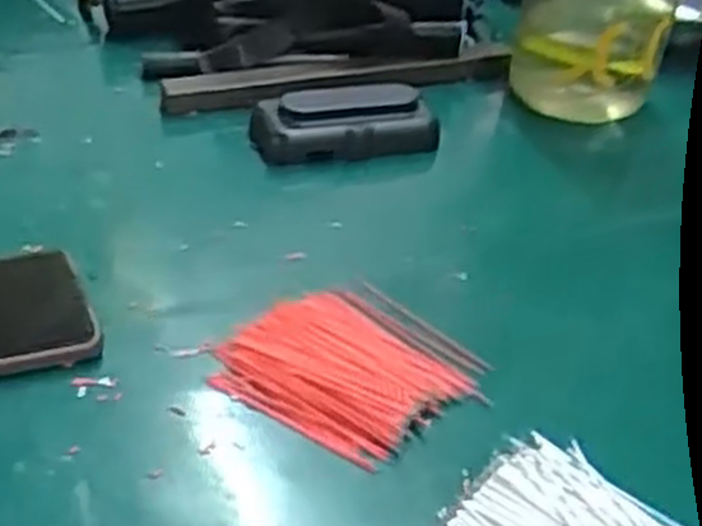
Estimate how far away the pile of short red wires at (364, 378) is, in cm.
43.8
